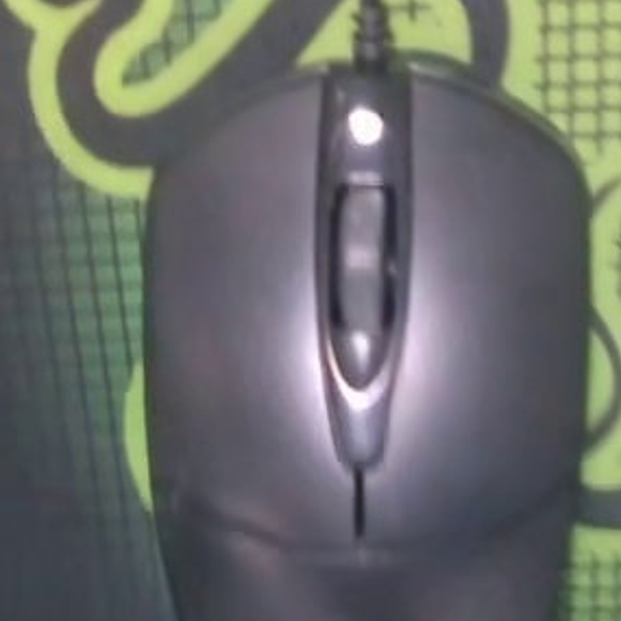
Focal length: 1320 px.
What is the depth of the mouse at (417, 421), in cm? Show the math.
Real span ~ 5.6 cm
Opposite edges: (147, 421), (585, 421)
Apparent span = 585 - 147 = 438 px
Depth = focal length * real span / apparent span = 1320 * 5.6 / 438 = 16.9 cm
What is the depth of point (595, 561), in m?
0.204
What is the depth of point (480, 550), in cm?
17.1
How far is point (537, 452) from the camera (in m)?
0.169
